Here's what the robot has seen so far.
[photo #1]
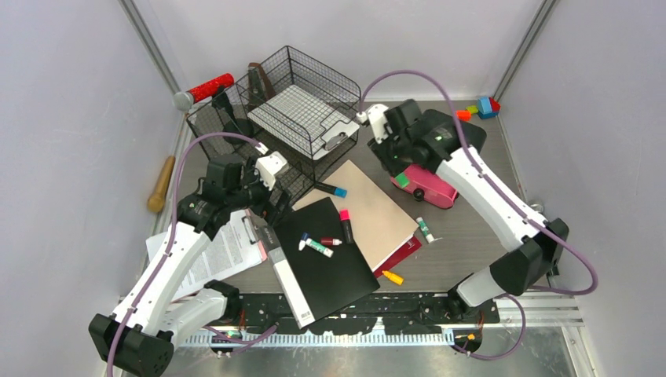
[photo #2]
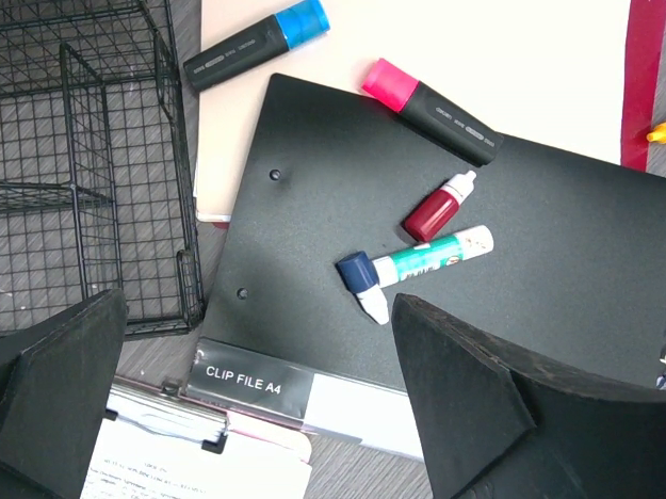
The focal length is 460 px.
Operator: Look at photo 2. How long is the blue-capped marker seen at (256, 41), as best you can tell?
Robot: 0.106 meters
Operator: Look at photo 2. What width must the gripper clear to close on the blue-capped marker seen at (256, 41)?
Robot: 0.026 meters
